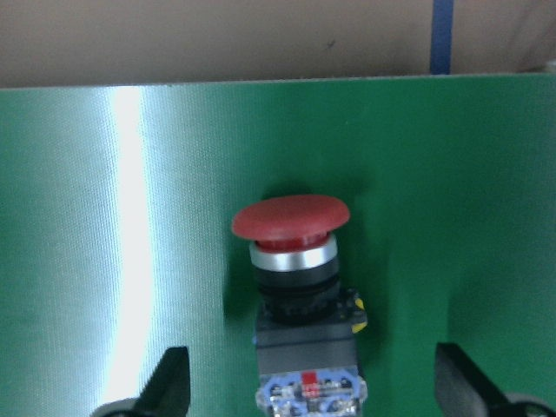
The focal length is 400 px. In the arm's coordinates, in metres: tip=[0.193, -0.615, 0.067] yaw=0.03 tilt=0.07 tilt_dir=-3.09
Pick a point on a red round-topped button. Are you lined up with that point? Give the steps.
Red round-topped button: at (292, 221)
Spot straight below the gripper: (309, 353)
Offset right in the picture ≈ -0.004 m
Offset up in the picture ≈ 0.056 m
Picture right, in the arm's axes = (cos(yaw), sin(yaw)) = (cos(0.03), sin(0.03)) = (1.000, 0.030)
Picture up, in the arm's axes = (-sin(yaw), cos(yaw)) = (-0.030, 1.000)
Move = offset right · picture right + offset up · picture up = -0.004 · (1.000, 0.030) + 0.056 · (-0.030, 1.000) = (-0.006, 0.056) m
Goal = tip + move = (0.193, -0.615) + (-0.006, 0.056) = (0.187, -0.559) m
Length of the move = √((-0.006)² + 0.056²) = 0.056 m
Lined up (within 0.02 m)? 0.056 ≥ 0.02, so no
